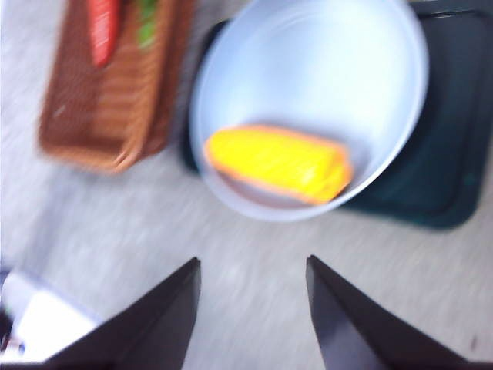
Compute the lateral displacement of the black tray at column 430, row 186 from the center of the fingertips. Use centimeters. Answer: 12 to the right
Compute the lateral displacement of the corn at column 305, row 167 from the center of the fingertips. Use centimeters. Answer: 4 to the right
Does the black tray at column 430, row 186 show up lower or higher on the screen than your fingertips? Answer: higher
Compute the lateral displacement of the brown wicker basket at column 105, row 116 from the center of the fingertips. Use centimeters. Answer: 19 to the left
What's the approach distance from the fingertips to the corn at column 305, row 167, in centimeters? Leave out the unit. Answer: 12
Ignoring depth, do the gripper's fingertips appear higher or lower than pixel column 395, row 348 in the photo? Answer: higher
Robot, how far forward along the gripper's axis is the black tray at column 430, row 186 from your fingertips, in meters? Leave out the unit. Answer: 0.12
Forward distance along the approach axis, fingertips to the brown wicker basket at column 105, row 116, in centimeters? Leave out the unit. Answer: 35
